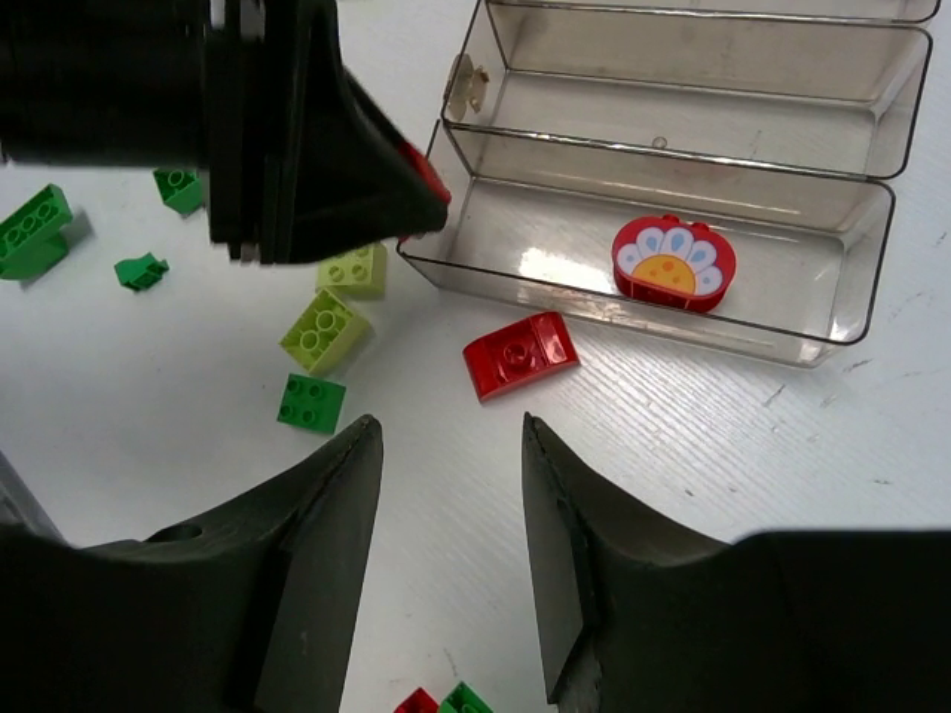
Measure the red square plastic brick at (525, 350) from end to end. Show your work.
Real size ≈ 6.0 cm
Endpoints: (470, 373), (568, 334)
Size in pixels = √((568 − 470)² + (373 − 334)²) = 105 px
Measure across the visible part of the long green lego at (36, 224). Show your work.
Real size ≈ 6.2 cm
Endpoints: (36, 195), (36, 275)
Size in pixels = 275 − 195 = 80 px
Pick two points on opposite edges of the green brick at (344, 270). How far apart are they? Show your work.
Real size ≈ 4.3 cm
Endpoints: (318, 270), (385, 270)
Size in pixels = 385 − 318 = 67 px
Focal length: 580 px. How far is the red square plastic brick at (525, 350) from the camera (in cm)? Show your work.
Depth = focal length × real size / size in pixels = 580 × 6.0 / 105 = 33.1 cm
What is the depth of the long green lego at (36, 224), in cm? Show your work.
Depth = focal length × real size / size in pixels = 580 × 6.2 / 80 = 45.0 cm
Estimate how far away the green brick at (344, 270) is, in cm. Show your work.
Depth = focal length × real size / size in pixels = 580 × 4.3 / 67 = 37.2 cm
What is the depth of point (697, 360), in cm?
32.2
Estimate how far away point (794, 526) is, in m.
0.295
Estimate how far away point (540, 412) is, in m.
0.340
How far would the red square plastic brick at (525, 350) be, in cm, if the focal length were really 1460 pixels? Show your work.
Depth = focal length × real size / size in pixels = 1460 × 6.0 / 105 = 83.4 cm
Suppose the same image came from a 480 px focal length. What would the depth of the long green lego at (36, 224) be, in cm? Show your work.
Depth = focal length × real size / size in pixels = 480 × 6.2 / 80 = 37.2 cm
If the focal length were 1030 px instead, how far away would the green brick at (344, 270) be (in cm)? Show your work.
Depth = focal length × real size / size in pixels = 1030 × 4.3 / 67 = 66.1 cm
